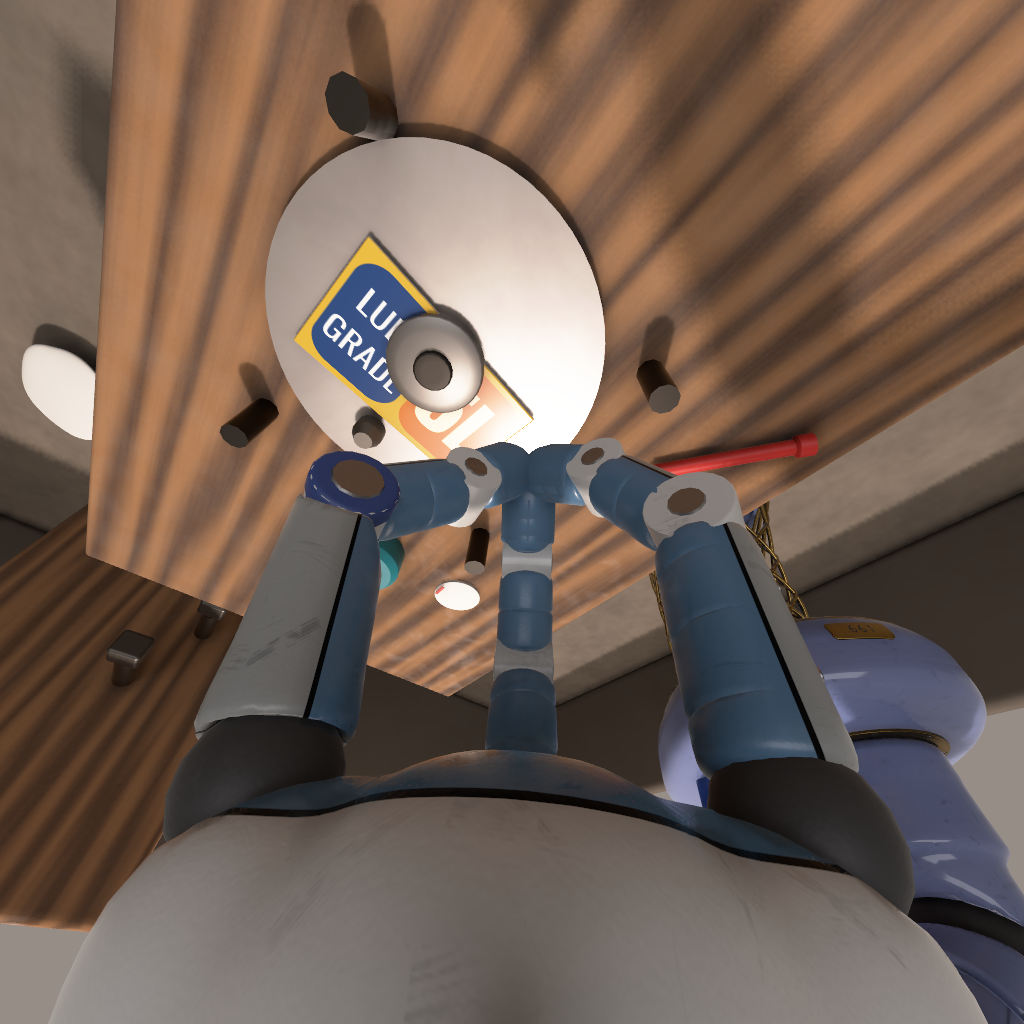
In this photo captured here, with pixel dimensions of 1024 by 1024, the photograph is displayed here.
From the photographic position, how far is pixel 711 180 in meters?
0.241

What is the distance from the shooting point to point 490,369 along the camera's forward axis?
1.026 ft

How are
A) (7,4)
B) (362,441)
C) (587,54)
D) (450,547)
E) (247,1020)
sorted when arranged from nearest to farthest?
(247,1020) → (587,54) → (362,441) → (450,547) → (7,4)

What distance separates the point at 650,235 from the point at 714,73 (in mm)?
74

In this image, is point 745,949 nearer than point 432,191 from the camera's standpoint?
Yes

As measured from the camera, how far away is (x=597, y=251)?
26.8 cm

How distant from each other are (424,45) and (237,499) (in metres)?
0.416

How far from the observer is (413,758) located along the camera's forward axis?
205.0 cm

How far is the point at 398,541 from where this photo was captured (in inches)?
18.15

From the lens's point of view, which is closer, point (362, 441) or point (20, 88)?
point (362, 441)

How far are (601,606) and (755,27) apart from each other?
5.705 ft

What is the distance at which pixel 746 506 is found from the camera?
0.399 metres

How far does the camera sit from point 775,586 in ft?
0.208

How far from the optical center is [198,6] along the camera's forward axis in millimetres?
209

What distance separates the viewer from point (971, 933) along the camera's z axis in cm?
32.8

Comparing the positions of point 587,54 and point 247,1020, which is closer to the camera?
point 247,1020

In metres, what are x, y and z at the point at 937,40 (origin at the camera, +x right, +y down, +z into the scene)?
(0.217, -0.240, 0.201)

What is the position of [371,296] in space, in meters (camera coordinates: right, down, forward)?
(-0.099, -0.152, 0.278)

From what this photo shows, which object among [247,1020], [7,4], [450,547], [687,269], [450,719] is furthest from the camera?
[450,719]

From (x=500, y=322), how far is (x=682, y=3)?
0.176m

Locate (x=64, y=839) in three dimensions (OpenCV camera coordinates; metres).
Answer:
(-0.648, 0.474, 0.571)

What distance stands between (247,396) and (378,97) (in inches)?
9.89

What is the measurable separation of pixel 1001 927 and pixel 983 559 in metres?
1.409
